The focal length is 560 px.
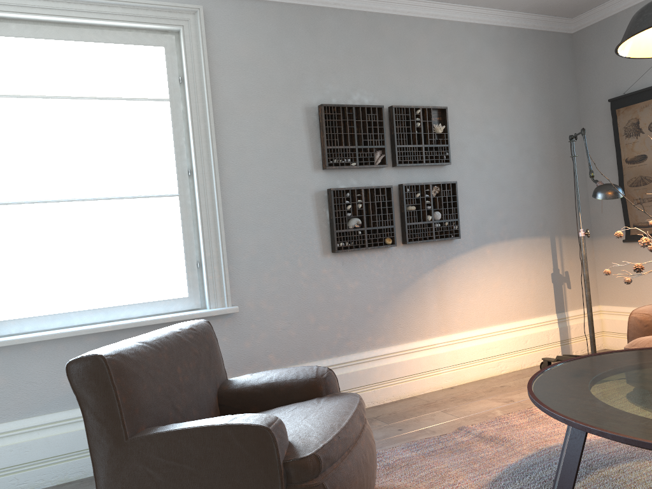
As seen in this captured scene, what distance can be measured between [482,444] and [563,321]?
2.08 m

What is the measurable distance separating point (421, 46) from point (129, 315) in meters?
2.71

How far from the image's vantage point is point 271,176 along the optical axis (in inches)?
138

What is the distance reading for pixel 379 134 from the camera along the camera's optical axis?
3.81 metres

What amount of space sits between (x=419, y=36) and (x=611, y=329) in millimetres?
2801

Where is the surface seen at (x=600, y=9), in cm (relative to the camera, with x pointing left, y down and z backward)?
(-216, -182, -444)

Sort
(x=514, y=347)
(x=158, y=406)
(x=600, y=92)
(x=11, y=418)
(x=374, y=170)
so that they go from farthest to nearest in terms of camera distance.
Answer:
1. (x=600, y=92)
2. (x=514, y=347)
3. (x=374, y=170)
4. (x=11, y=418)
5. (x=158, y=406)

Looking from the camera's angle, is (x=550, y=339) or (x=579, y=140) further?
(x=579, y=140)

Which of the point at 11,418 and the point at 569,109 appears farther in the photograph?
the point at 569,109

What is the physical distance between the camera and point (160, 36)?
3293mm

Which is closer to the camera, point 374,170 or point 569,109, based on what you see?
point 374,170

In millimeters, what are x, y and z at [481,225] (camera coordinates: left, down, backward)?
(-1160, -118, -4225)

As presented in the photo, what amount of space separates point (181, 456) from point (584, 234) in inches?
111

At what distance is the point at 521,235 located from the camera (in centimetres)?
439

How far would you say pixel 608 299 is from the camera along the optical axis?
4.66 m

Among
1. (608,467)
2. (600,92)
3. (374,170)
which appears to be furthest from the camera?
(600,92)

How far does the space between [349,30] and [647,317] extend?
2.55 metres

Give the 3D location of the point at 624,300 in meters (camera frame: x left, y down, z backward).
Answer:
(-2.40, 0.48, -4.52)

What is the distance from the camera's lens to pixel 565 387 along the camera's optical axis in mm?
2042

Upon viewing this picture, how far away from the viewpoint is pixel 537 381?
215 centimetres

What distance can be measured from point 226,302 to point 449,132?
200 cm

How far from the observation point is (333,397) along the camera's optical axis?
2354mm

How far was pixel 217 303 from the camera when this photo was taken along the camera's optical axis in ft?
10.9
